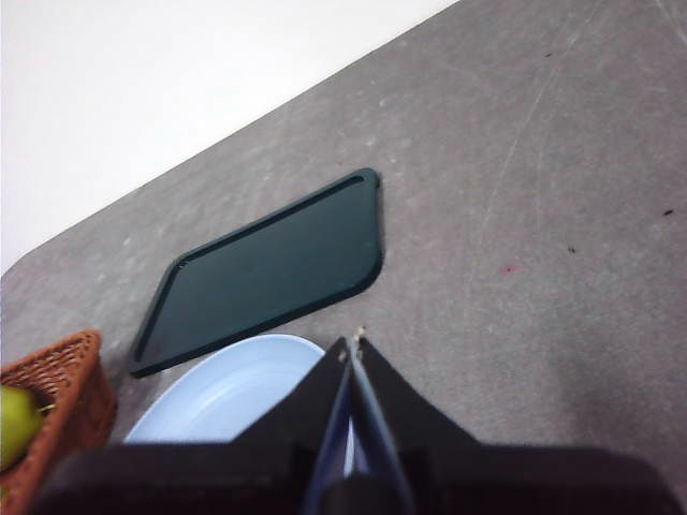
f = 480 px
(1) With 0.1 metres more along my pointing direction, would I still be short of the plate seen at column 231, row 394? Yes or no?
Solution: Yes
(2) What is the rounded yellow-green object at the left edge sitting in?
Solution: It is sitting in a brown woven basket.
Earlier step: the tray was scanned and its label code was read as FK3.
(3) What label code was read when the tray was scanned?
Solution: The code was FK3.
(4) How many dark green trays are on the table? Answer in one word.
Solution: One
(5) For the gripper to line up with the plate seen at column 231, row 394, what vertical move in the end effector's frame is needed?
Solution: Seen from the wrist camera, the plate seen at column 231, row 394 sits off the gripper axis vertically, at 0.152 metres down.
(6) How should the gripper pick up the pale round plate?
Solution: Grip it gently by the rim and keep it level.
